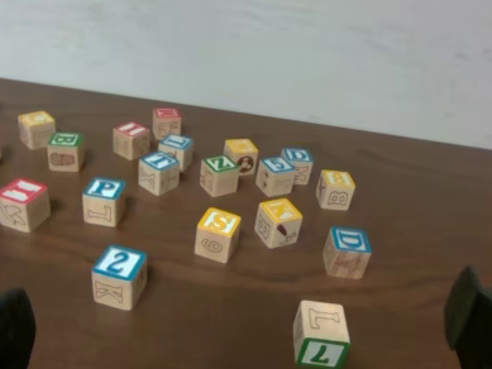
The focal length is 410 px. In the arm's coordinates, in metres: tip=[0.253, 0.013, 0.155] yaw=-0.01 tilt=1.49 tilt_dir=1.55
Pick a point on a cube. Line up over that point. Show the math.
Cube: at (320, 321)
Going straight down, the gripper lands: below the picture
Gap right in the picture ≈ 0.068 m
Gap up in the picture ≈ 0.122 m
Picture right, in the arm's axes = (cos(yaw), sin(yaw)) = (cos(-0.01), sin(-0.01)) = (1.000, -0.010)
Picture up, in the arm's axes = (-sin(yaw), cos(yaw)) = (0.010, 1.000)
Move = gap right × picture right + gap up × picture up = 0.068 × (1.000, -0.010) + 0.122 × (0.010, 1.000) = (0.069, 0.121) m
Target = tip + move = (0.253, 0.013) + (0.069, 0.121) = (0.322, 0.134) m
Distance to move = √(0.069² + 0.121²) = 0.139 m
Lined up to begin with (within 0.02 m)? 0.139 ≥ 0.02, so no
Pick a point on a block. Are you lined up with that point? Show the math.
Block: at (120, 267)
Going straight down, the gripper lands: below the picture
Gap right in the picture ≈ -0.068 m
Gap up in the picture ≈ 0.149 m
Picture right, in the arm's axes = (cos(yaw), sin(yaw)) = (cos(-0.01), sin(-0.01)) = (1.000, -0.010)
Picture up, in the arm's axes = (-sin(yaw), cos(yaw)) = (0.010, 1.000)
Move = gap right × picture right + gap up × picture up = -0.068 × (1.000, -0.010) + 0.149 × (0.010, 1.000) = (-0.067, 0.150) m
Target = tip + move = (0.253, 0.013) + (-0.067, 0.150) = (0.186, 0.163) m
Distance to move = √((-0.067)² + 0.150²) = 0.164 m
Lined up (within 0.02 m)? 0.164 ≥ 0.02, so no
